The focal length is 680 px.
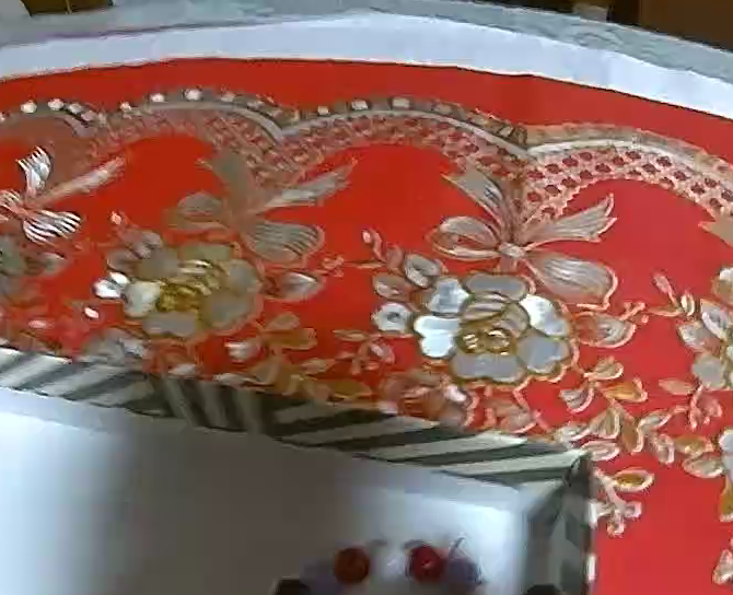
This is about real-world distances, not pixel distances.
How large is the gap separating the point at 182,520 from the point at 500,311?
4.79 inches

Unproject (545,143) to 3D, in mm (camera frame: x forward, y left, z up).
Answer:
(287, -78, 70)

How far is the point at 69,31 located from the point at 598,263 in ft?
1.319

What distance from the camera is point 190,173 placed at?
286 millimetres

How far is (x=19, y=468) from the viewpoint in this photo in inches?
7.40

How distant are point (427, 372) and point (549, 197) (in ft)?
0.328

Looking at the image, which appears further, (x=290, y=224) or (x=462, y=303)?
(x=290, y=224)

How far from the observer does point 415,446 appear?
0.158 meters

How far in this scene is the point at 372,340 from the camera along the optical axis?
217mm

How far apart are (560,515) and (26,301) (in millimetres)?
211

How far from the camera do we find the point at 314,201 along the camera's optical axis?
0.265m

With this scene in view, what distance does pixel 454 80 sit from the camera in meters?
0.327

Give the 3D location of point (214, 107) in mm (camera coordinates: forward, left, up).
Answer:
(322, 75, 97)

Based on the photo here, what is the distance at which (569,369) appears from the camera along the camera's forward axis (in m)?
0.205

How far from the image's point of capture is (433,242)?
24.5 centimetres

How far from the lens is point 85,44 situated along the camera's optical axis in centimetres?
40.6

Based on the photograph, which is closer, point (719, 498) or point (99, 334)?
point (719, 498)

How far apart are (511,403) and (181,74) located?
266 millimetres

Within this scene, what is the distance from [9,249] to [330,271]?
0.147 metres

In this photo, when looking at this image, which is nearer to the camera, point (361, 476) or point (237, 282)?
point (361, 476)

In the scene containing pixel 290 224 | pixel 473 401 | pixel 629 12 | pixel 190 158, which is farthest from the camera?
pixel 629 12

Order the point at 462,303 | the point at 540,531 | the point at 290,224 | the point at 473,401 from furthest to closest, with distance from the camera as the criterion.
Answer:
1. the point at 290,224
2. the point at 462,303
3. the point at 473,401
4. the point at 540,531

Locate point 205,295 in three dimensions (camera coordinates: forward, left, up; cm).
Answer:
(23.6, 5.7, 0.2)
